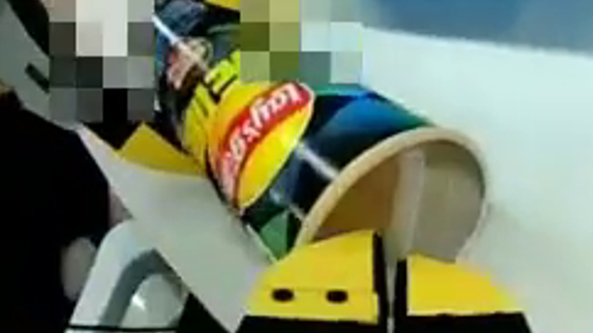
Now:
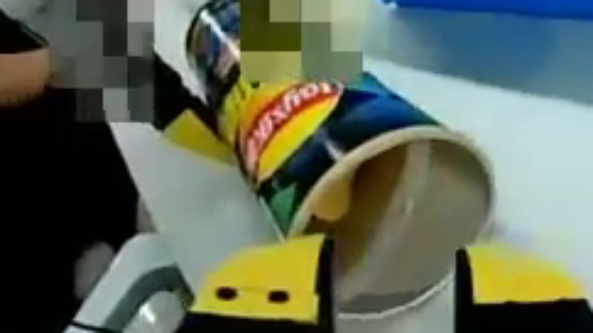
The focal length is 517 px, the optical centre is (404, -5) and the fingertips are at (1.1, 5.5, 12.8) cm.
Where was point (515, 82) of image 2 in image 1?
[467, 30]
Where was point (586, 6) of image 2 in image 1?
out of view
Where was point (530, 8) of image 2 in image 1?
out of view
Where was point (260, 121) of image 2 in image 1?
[231, 140]
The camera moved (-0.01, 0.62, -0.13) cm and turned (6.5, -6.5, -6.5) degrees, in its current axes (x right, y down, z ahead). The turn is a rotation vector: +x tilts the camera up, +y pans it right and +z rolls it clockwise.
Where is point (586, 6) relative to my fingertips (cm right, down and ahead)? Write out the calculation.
Same point in image 1: out of view, so can't triangulate
Estimated depth ≈ 19.7 cm
Right of the camera ≈ 7.3 cm
Down from the camera ≈ 0.4 cm
Offset = (right, down, depth) - fingertips = (7.3, 0.4, 19.7) - (1.1, 5.5, 12.8) = (6.2, -5.1, 6.9) cm
Between the fingers? no
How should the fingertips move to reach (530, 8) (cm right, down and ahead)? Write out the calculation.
Same point in image 1: out of view, so can't triangulate
Estimated depth ≈ 22.3 cm
Right of the camera = (x - centre x) × depth / focal length = (530 - 404) × 22.3 / 517 = 5.4 cm
Down from the camera = (y - centre y) × depth / focal length = (8 - (-5)) × 22.3 / 517 = 0.6 cm
Offset = (right, down, depth) - fingertips = (5.4, 0.6, 22.3) - (1.1, 5.5, 12.8) = (4.3, -4.9, 9.5) cm
Between the fingers? no
